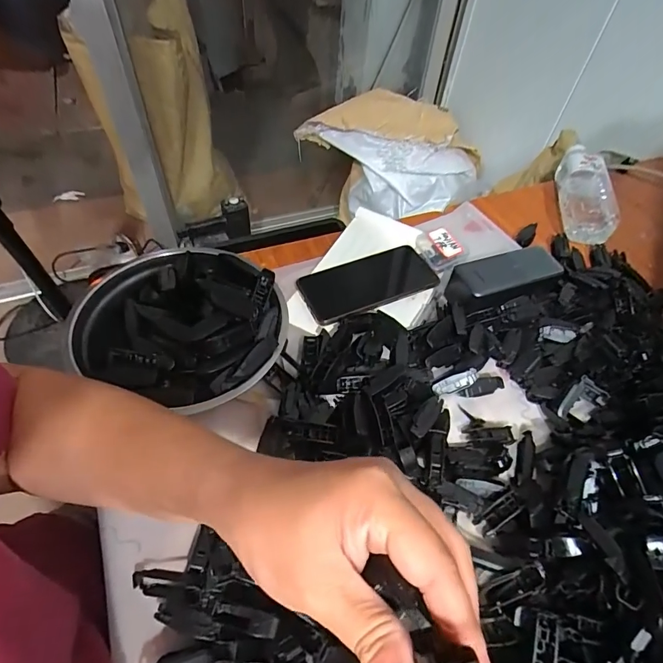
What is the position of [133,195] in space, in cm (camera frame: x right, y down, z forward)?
(-62.9, -43.3, 132.5)

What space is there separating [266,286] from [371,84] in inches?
43.30

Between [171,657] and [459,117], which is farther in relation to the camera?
[459,117]

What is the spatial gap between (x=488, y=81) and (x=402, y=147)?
0.425m

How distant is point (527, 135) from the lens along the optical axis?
4.874ft

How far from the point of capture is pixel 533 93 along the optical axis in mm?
1344

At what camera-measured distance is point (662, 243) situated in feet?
1.981

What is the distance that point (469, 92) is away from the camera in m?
1.229

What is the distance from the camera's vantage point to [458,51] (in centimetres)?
109.5

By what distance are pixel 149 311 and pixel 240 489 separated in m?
0.284

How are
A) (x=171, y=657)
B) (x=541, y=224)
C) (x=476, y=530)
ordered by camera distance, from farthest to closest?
(x=541, y=224)
(x=476, y=530)
(x=171, y=657)

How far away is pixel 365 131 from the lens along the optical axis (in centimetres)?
105.1

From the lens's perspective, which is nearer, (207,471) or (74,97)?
(207,471)

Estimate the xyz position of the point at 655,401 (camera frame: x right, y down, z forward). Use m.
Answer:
(0.309, 0.067, 0.397)

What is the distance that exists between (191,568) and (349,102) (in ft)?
3.634

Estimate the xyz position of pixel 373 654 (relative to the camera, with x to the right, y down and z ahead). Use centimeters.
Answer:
(1.5, 11.4, 14.7)

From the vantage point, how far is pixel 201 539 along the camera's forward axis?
0.334m

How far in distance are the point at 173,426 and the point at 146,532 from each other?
16.8 cm

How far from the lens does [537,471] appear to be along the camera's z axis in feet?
1.271

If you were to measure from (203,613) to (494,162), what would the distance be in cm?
165.6

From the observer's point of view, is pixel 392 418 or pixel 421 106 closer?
pixel 392 418

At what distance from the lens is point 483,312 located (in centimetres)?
48.3

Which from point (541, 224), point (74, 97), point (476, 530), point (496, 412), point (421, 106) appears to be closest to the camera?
point (476, 530)
